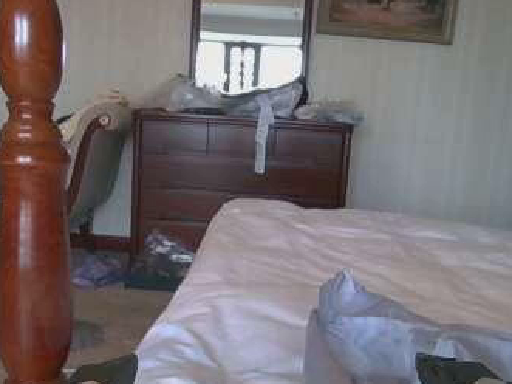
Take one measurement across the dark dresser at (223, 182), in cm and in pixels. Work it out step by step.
Real span ≈ 115.2 cm
Edges: (134, 180), (346, 185)
Span in the image = √((346 − 134)² + (185 − 180)²) = 212 px
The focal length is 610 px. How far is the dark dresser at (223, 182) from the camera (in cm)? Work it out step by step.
Depth = focal length × real span / span in the image = 610 × 115.2 / 212 = 331.5 cm
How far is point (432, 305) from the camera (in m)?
0.900
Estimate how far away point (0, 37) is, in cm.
69.5
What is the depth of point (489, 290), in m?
1.054
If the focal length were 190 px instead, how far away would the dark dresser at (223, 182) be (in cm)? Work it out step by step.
Depth = focal length × real span / span in the image = 190 × 115.2 / 212 = 103.2 cm
